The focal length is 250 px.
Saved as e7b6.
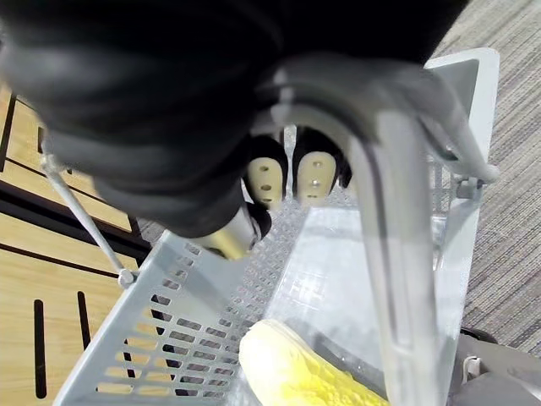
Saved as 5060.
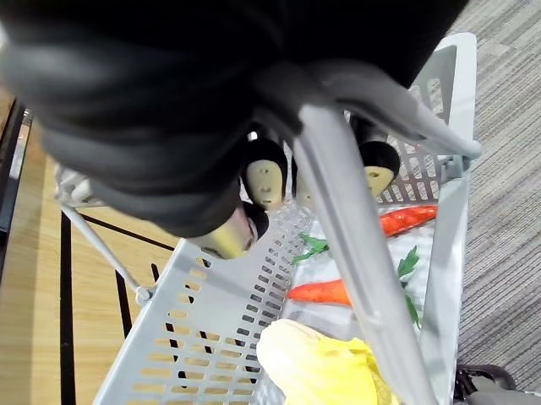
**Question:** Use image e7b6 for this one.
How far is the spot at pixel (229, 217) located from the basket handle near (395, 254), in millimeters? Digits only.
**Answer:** 50

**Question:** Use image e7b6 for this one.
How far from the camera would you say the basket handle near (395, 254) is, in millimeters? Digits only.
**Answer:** 67

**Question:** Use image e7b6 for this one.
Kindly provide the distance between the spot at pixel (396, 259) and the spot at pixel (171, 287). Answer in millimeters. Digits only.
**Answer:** 224

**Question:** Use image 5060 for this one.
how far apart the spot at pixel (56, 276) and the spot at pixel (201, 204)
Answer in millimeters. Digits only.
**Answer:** 511

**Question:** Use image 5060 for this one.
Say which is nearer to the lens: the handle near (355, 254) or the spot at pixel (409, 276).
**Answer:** handle near (355, 254)

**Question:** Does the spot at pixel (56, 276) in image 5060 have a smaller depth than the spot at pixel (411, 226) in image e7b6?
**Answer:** No.

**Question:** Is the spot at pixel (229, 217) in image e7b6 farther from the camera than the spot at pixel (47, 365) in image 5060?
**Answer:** No.

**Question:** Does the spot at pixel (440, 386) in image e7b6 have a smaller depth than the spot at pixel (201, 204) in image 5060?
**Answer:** No.

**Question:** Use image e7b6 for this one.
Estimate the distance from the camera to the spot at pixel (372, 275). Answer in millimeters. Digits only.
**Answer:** 74

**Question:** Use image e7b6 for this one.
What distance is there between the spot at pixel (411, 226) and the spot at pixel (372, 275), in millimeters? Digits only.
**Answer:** 19

